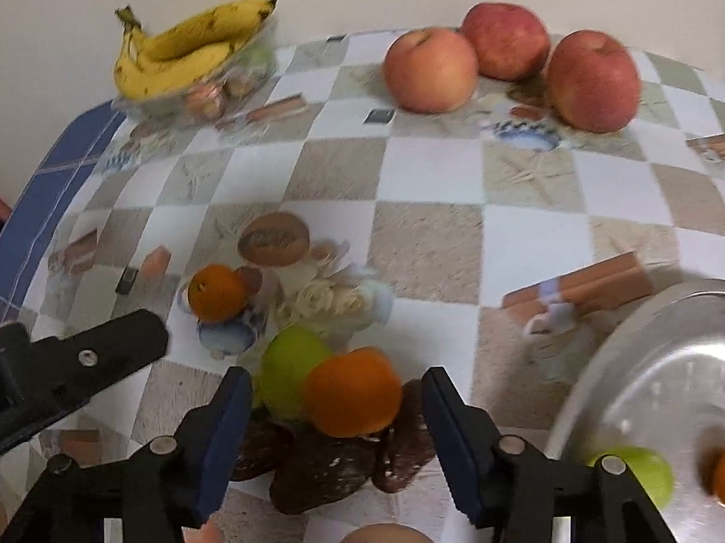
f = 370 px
When you look at this picture and think about how far things are from the camera, which would you say is nearer, the larger orange at <352, 399> or the lone small orange at <216, 294>? Reply in plain English. The larger orange.
Set the gripper width for the larger orange at <352, 399>: how wide is it? Reply in plain English. 3.9 cm, roughly.
i need the depth for the desk at <430, 241>
Reply in plain English. The depth is 20.8 cm.
